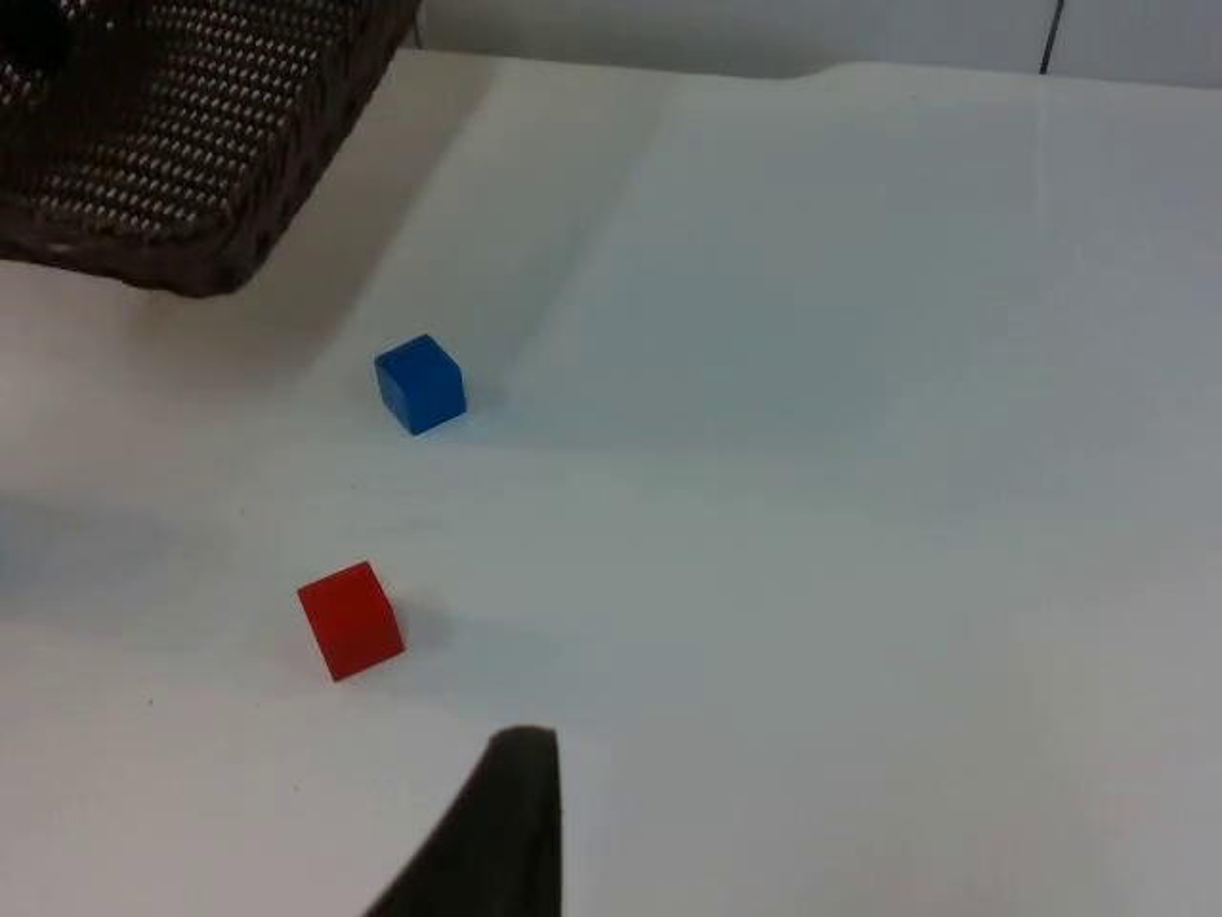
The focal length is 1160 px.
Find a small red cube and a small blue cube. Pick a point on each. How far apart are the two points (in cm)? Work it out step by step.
Small red cube: at (350, 616), depth ≈ 43.8 cm
Small blue cube: at (419, 383), depth ≈ 51.6 cm
Offset across the image ≈ 9.6 cm
Depth offset = 51.6 - 43.8 = 7.8 cm
Distance = √(offset across the image² + depth offset²) = √(9.6² + 7.8²) = 12.4 cm
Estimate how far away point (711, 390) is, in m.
0.547
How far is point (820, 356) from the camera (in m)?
0.560
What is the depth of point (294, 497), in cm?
51.3
